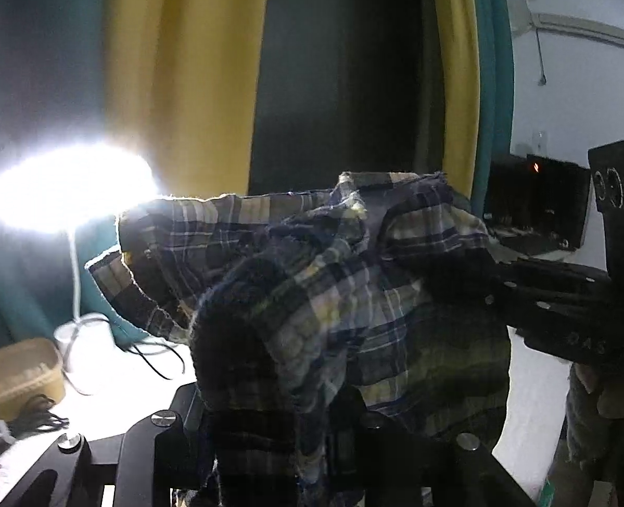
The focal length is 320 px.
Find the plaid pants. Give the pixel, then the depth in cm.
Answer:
[323,308], 8.1 cm

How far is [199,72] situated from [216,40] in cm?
5.4

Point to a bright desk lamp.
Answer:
(74, 189)

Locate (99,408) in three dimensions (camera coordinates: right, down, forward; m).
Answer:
(-0.258, 0.190, 0.295)

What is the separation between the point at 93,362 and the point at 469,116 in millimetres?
946

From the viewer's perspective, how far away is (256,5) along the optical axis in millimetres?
363

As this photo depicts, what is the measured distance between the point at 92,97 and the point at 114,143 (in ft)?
0.213

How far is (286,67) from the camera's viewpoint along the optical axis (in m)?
0.573

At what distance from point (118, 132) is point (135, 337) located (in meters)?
0.312

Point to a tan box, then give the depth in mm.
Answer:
(11,371), 242 mm

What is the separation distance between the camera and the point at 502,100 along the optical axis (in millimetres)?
1003

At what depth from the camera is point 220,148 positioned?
44.2 cm

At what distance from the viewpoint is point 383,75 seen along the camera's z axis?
723mm

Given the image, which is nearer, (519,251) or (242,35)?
(242,35)

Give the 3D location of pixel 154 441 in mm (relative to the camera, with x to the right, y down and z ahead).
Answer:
(-38, 46, 61)

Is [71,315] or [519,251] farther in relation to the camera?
[519,251]

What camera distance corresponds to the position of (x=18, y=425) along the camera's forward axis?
20.7 cm

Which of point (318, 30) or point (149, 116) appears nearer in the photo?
point (149, 116)

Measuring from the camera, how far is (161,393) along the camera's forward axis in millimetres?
345

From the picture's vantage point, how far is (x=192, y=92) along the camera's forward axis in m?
0.376
